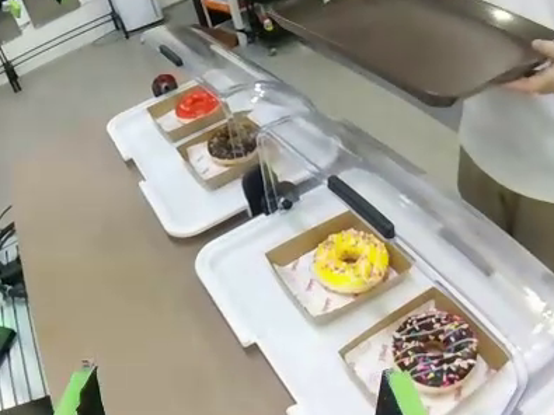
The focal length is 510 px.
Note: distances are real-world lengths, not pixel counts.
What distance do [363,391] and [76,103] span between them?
3.172 metres

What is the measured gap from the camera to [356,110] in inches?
101.05

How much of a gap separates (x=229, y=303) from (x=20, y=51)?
159.53 inches

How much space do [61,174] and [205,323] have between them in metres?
0.531

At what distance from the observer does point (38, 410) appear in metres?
0.722

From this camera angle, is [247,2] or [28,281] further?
[247,2]

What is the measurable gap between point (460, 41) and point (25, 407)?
0.876 m

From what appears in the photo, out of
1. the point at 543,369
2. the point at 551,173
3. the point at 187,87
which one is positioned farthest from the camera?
the point at 187,87

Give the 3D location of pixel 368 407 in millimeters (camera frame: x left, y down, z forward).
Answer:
(-102, 211, 513)

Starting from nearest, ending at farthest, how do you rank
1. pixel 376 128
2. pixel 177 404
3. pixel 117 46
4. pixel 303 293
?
pixel 177 404 < pixel 303 293 < pixel 376 128 < pixel 117 46

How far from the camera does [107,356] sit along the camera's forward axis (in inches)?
24.60

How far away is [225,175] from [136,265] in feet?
0.665

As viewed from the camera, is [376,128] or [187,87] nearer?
[187,87]

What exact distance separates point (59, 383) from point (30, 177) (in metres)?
0.552

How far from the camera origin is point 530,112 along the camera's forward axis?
2.446 ft

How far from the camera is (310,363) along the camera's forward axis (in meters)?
0.565

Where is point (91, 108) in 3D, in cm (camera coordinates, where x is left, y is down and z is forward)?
(117.5, -65.2, 309.0)

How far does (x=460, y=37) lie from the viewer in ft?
2.162

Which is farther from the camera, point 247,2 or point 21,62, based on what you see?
point 21,62

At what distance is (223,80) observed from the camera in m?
0.732

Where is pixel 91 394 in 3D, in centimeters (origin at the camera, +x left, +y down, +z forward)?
(4.9, 5.1, 12.5)

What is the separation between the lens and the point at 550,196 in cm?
83.7

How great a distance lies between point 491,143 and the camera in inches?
34.37
